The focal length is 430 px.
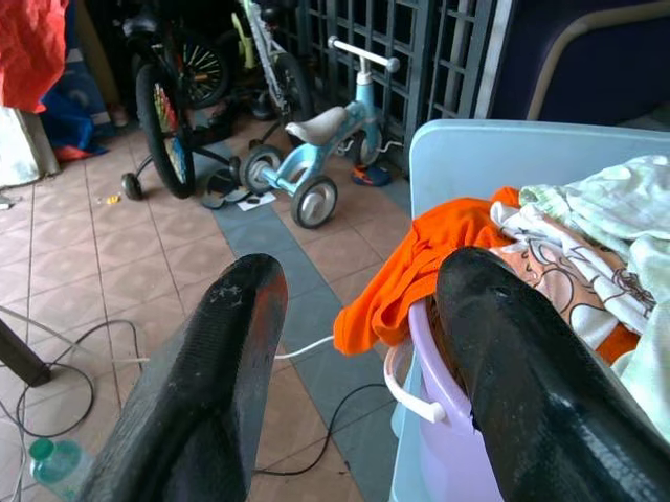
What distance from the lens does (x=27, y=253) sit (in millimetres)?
1211

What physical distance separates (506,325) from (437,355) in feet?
0.803

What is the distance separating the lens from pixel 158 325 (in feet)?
3.350

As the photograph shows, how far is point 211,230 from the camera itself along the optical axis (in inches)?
49.62

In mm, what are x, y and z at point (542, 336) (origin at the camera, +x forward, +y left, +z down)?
(64, -31, 13)

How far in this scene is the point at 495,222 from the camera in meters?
0.331

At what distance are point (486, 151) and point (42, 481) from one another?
78.8 cm

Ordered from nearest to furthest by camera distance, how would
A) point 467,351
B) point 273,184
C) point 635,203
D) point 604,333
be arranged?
point 467,351 → point 604,333 → point 635,203 → point 273,184

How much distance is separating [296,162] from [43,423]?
888mm

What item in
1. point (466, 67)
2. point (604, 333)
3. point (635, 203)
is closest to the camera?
point (604, 333)

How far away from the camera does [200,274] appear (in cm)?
113.6

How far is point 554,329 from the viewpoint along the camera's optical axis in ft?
0.214

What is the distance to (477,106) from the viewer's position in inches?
48.68

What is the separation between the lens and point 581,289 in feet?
0.837

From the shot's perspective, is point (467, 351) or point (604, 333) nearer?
point (467, 351)

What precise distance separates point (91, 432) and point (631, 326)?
95.9 cm

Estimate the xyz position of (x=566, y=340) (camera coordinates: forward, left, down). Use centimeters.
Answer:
(6.4, -3.5, 1.4)

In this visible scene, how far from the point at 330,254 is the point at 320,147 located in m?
0.320

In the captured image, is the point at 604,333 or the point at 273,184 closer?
the point at 604,333

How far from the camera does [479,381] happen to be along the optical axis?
0.082 metres

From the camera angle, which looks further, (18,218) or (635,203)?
(18,218)

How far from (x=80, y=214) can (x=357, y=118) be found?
91.8cm

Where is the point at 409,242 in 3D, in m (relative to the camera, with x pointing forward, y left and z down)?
(0.390, -0.066, -0.005)
